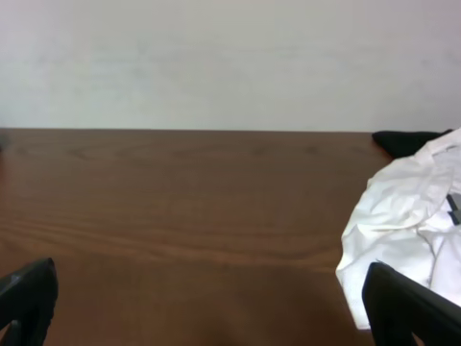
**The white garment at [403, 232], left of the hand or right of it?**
right

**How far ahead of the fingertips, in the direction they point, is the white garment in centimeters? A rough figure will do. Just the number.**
20

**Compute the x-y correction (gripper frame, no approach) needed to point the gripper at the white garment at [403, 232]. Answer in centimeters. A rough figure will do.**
right by 20; down by 12

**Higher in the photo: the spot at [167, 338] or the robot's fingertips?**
the robot's fingertips

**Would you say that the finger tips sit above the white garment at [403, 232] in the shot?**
no

